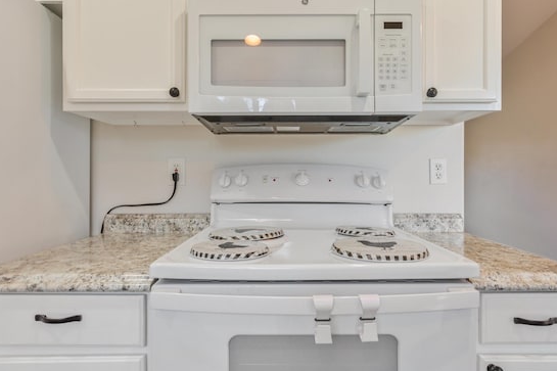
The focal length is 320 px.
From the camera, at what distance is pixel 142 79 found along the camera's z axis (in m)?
1.18

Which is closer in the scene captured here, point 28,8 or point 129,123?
point 28,8

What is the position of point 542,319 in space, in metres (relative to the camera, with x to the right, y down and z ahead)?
(0.70, 0.35, 0.83)

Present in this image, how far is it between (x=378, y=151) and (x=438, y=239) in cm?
47

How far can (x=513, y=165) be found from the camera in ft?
13.4

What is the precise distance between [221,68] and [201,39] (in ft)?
0.36

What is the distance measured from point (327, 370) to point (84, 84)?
123 cm

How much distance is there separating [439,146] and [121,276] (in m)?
1.39

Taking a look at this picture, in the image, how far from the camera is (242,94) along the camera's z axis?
1.07 metres

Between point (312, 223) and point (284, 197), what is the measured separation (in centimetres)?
16

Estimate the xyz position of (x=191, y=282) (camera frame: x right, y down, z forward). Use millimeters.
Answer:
(-228, 256, 856)

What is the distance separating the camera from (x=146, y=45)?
1.17m

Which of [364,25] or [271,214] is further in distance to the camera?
[271,214]

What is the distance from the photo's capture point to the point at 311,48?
3.50ft

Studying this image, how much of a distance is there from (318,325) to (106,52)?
1.15 meters

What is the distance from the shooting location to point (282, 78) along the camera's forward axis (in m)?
1.07

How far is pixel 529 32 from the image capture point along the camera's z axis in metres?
3.84

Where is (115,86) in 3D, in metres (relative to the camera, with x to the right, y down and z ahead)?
(-0.59, -0.36, 1.18)

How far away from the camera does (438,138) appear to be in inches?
58.0

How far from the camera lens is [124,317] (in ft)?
2.83

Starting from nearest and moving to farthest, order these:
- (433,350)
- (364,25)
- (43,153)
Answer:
(433,350) < (364,25) < (43,153)

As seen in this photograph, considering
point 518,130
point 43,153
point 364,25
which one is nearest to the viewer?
point 364,25

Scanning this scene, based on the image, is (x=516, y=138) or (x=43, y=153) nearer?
(x=43, y=153)
